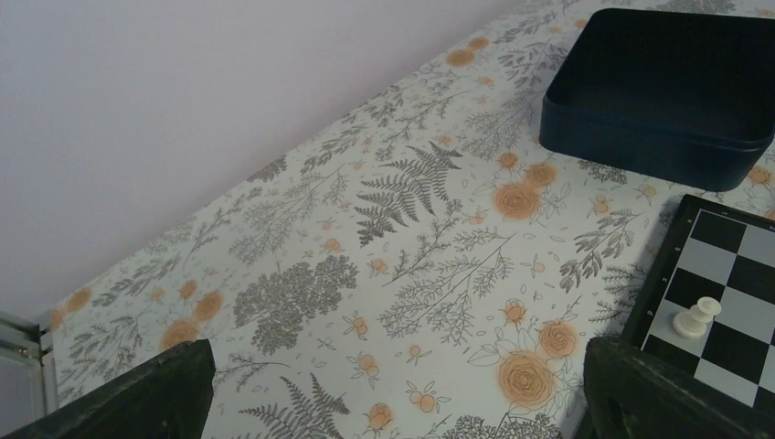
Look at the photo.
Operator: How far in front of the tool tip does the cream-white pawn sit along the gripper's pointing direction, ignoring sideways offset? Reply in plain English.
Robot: The gripper's remaining advance to be level with the cream-white pawn is 15.1 cm.
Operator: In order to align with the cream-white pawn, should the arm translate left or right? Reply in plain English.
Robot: Aligning the TCP with the cream-white pawn requires a shift to the right.
